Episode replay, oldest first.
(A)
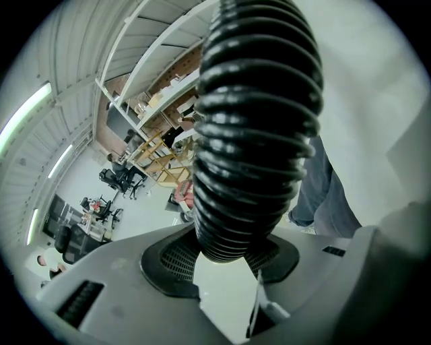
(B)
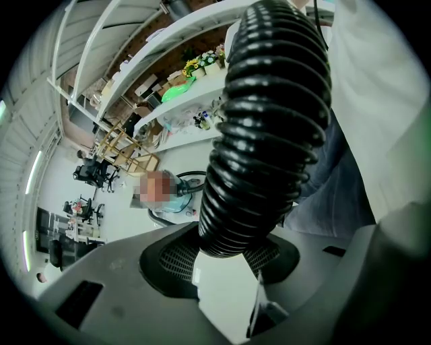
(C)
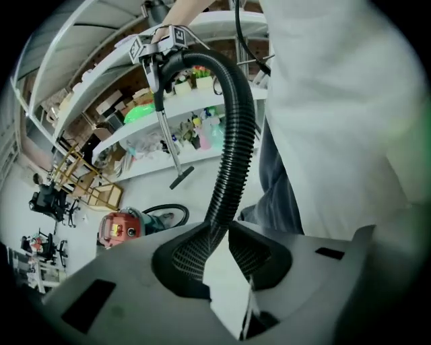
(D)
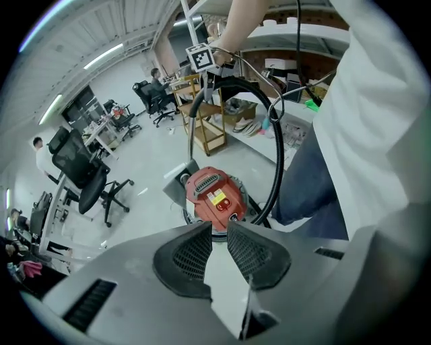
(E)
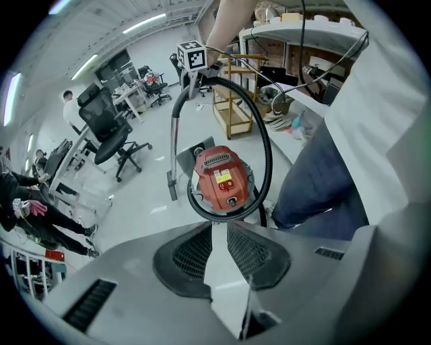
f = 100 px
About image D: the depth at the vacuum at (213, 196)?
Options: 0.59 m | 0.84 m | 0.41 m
0.41 m
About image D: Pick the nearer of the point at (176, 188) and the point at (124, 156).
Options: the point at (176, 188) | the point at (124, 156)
the point at (176, 188)
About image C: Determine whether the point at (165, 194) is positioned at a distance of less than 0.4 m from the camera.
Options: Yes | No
No
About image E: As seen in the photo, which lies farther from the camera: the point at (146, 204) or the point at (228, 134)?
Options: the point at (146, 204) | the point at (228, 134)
the point at (228, 134)
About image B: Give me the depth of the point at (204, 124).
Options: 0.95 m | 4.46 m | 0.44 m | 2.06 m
0.95 m
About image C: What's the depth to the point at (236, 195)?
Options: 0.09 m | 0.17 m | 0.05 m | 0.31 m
0.09 m
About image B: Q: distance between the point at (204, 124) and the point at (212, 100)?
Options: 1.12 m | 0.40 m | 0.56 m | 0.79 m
0.56 m
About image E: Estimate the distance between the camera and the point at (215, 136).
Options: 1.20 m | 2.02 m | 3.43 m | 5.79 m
1.20 m
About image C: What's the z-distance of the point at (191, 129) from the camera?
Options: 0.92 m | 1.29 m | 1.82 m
0.92 m
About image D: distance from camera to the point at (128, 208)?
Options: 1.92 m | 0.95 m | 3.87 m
0.95 m
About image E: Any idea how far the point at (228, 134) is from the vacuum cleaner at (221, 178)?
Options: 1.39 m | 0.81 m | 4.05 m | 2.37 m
0.81 m
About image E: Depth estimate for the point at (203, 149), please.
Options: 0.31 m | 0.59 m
0.59 m
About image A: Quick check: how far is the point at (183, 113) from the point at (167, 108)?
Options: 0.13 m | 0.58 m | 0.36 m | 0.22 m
0.58 m
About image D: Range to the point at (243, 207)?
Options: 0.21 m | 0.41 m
0.41 m
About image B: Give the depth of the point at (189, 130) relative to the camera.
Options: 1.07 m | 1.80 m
1.07 m
